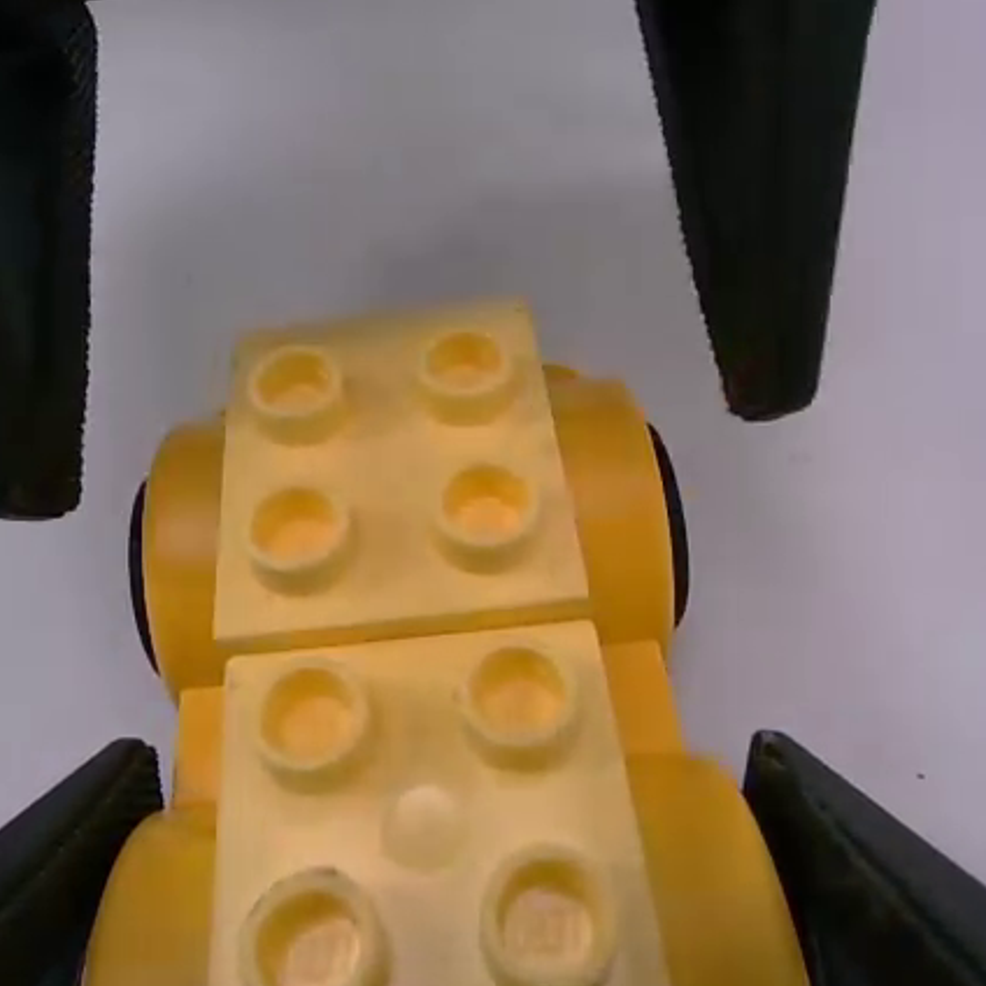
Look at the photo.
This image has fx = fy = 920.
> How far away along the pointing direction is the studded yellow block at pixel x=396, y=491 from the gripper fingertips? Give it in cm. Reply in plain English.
Moving straight along its axis, the tool tip reaches the level of the studded yellow block at pixel x=396, y=491 after 0.6 cm.
